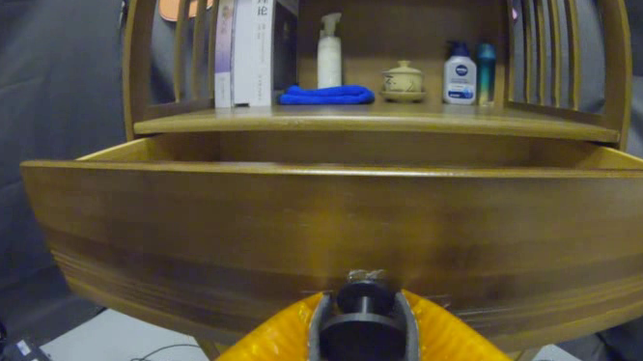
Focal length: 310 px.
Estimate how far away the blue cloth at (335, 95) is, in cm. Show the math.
Real span ≈ 14.3 cm
Endpoints: (282, 95), (374, 95)
Apparent span = 374 - 282 = 92 px
Distance from the camera = focal length · real span / apparent span = 310 · 14.3 / 92 = 48.2 cm
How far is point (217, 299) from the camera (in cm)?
15.4
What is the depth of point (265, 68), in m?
0.43
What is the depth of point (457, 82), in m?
0.55
